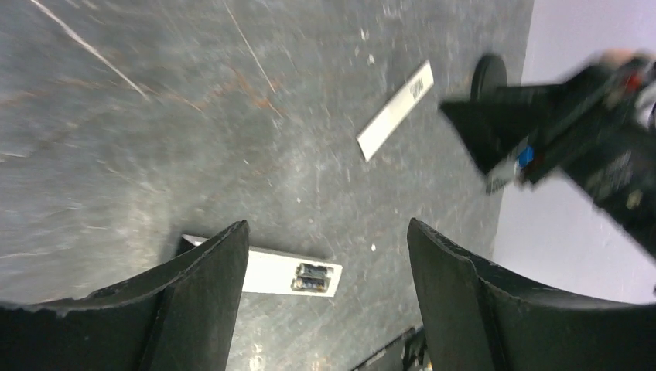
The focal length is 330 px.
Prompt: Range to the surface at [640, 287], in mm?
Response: 607 mm.

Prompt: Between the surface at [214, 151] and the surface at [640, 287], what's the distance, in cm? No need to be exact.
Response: 78 cm.

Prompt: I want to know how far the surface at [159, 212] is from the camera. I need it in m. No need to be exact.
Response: 0.21 m.

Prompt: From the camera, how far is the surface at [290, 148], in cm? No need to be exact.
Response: 27 cm.

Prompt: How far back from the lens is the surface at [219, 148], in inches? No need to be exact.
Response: 9 in.

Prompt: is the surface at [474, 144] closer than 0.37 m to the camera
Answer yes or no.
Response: Yes.

